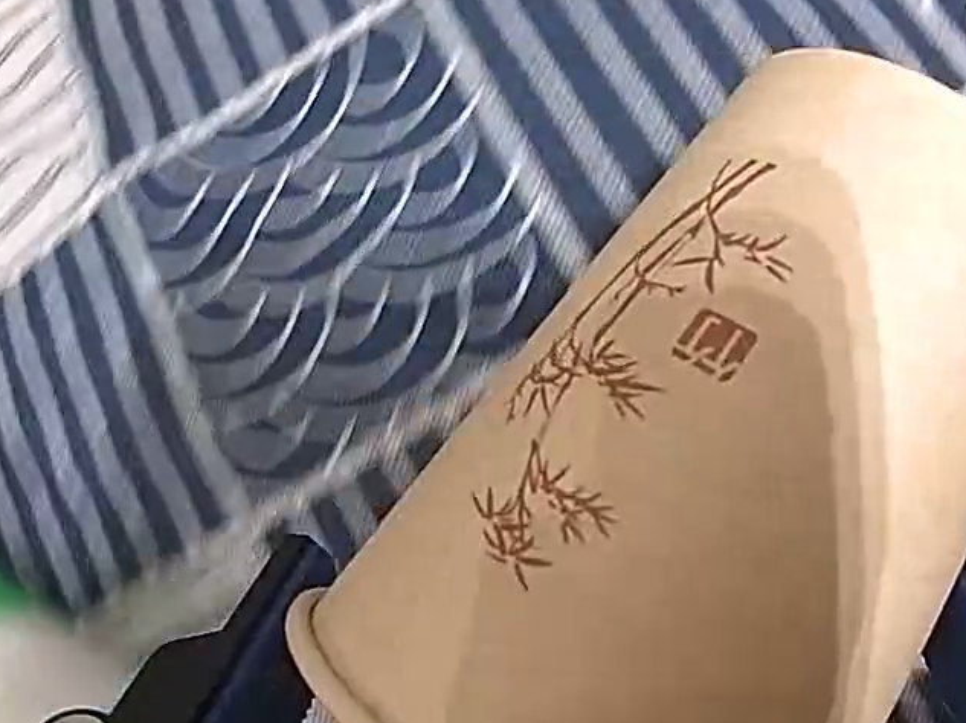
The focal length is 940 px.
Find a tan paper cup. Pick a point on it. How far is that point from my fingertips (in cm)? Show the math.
Where the fingertips would meet: pixel (620, 552), depth ≈ 13.1 cm
Tan paper cup: pixel (638, 624), depth ≈ 7.7 cm
Forward = object depth - fingertip depth = 7.7 - 13.1 = -5.4 cm
Right of the fingertips ≈ 0.2 cm
Down from the fingertips ≈ -0.8 cm
Total distance = √(forward² + right² + down²) = √((-5.4)² + 0.2² + (-0.8)²) = 5.5 cm
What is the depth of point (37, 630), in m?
0.118
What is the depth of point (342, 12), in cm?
16.8
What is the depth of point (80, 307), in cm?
16.4
